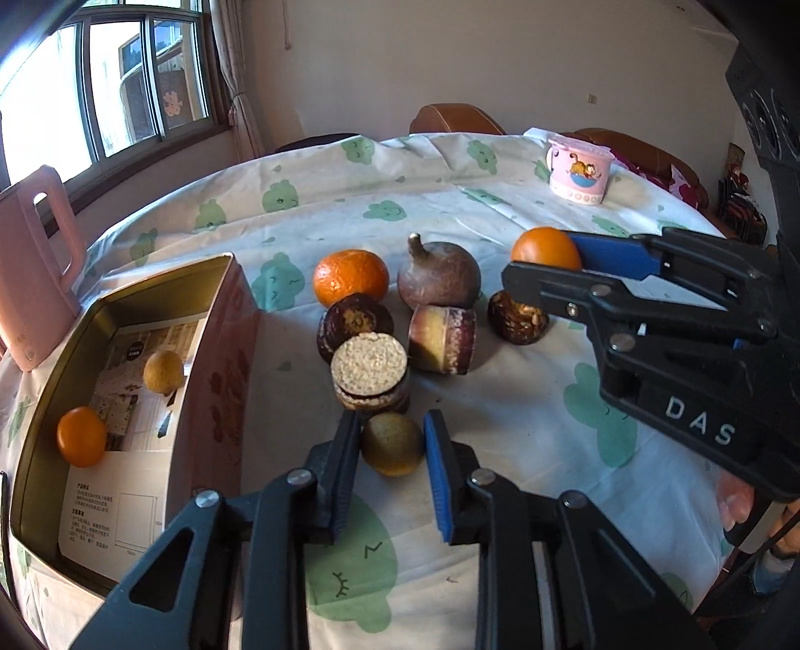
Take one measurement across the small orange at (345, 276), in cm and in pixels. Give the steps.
Physical size ≈ 4.5 cm
Opposite edges: (312, 281), (387, 271)
Apparent size = sqrt((387 - 312)^2 + (281 - 271)^2) = 76 px
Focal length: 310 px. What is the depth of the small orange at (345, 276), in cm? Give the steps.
Depth = focal length * physical size / apparent size = 310 * 4.5 / 76 = 18.4 cm
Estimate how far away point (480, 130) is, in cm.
105.2
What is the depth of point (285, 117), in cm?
182.6
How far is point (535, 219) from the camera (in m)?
0.279
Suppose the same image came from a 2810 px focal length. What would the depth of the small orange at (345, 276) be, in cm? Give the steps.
Depth = focal length * physical size / apparent size = 2810 * 4.5 / 76 = 166.4 cm
